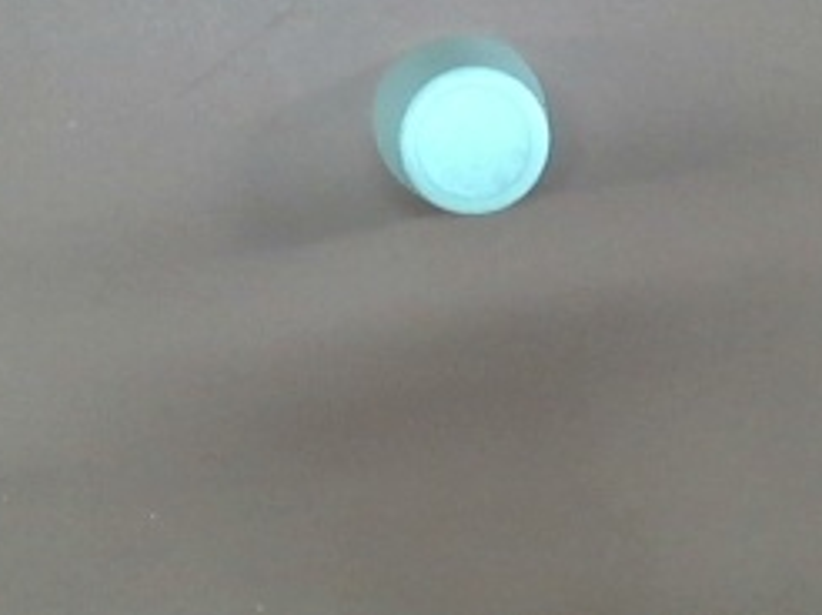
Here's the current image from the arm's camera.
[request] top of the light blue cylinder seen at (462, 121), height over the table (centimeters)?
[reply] 9
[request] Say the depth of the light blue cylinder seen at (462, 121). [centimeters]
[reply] 49
